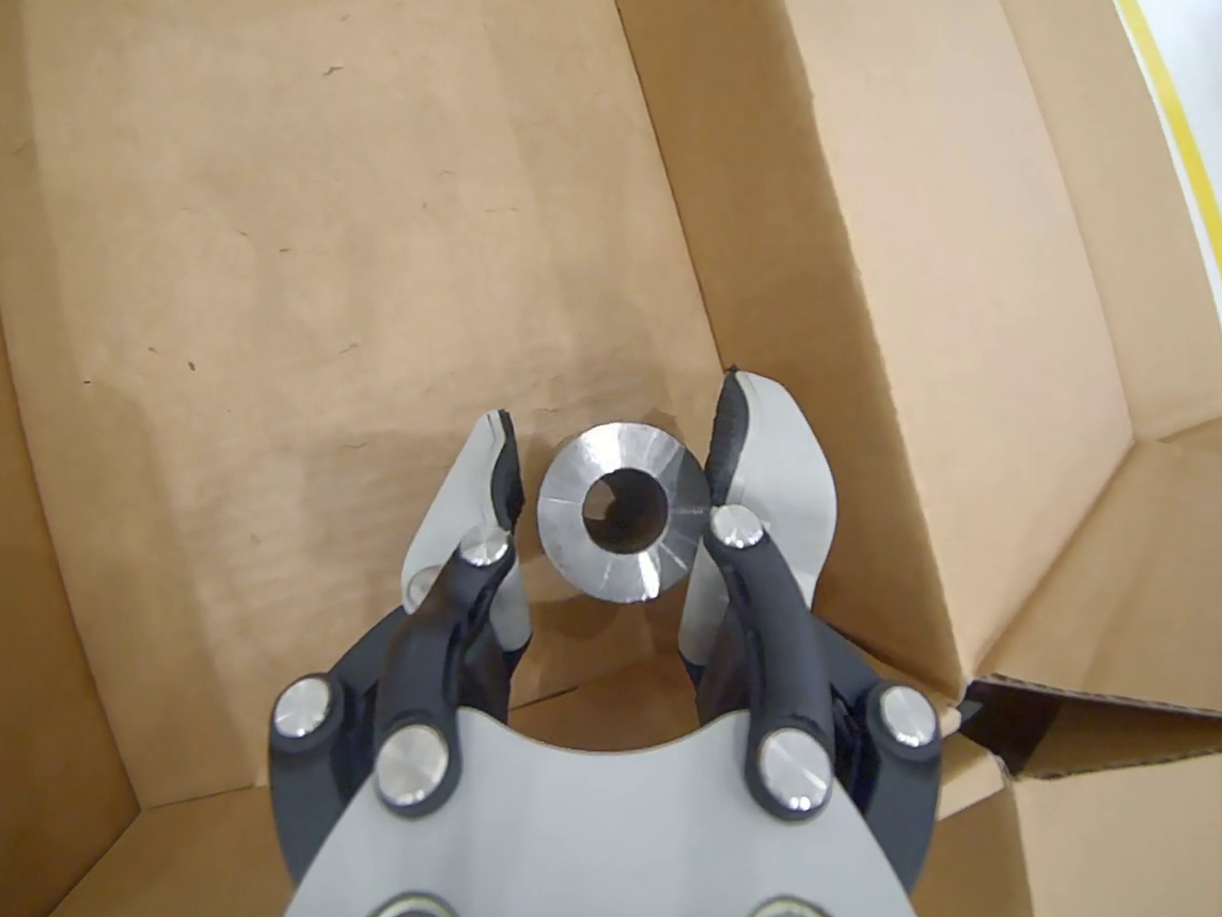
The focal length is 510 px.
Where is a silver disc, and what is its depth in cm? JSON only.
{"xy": [649, 523], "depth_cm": 11.0}
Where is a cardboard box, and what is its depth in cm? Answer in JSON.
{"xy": [337, 166], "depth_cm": 15.1}
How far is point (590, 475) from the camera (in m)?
0.106
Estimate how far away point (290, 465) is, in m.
0.145
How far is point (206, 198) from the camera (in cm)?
14.4
